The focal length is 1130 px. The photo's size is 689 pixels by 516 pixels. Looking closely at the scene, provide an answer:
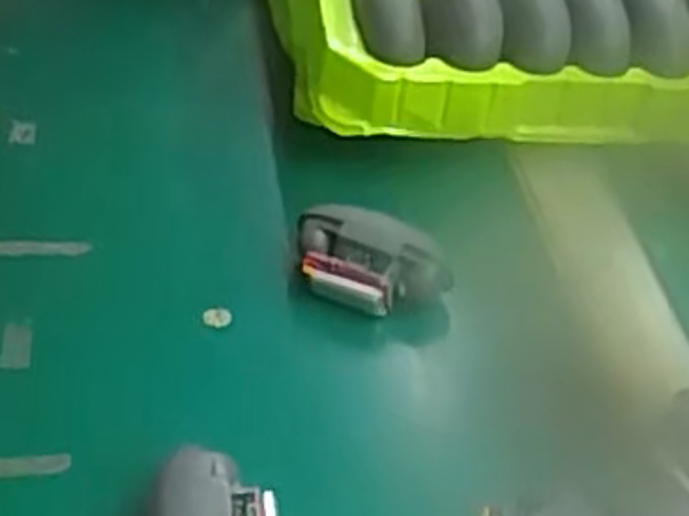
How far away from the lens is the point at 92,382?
1.381 ft

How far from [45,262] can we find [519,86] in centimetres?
21.2

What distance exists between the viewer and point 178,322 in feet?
1.455

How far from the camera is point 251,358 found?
0.437m

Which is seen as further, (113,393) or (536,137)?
(536,137)

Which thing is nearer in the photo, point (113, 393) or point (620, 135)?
point (113, 393)

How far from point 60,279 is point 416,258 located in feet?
0.460

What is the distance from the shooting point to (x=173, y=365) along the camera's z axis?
1.408 ft

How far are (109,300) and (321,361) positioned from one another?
0.283ft

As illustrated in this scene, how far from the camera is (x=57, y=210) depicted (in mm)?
488

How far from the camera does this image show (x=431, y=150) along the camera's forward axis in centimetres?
51.1

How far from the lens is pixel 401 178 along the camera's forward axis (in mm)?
508

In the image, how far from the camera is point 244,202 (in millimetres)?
500

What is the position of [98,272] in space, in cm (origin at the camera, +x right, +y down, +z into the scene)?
(-9.7, 0.6, 46.2)

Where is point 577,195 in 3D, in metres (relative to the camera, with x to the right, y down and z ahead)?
(0.106, -0.029, 0.515)

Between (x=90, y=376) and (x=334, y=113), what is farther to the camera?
(x=334, y=113)

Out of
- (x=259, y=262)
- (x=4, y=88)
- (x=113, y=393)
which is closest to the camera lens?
(x=113, y=393)

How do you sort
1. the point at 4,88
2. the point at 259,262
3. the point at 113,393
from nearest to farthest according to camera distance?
the point at 113,393 → the point at 259,262 → the point at 4,88

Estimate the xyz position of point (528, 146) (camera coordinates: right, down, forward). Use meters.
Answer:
(0.083, -0.050, 0.514)

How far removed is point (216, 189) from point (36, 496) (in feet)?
0.571

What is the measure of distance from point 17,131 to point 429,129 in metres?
0.184

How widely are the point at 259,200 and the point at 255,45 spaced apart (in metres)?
0.134

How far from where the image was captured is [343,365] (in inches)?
17.35
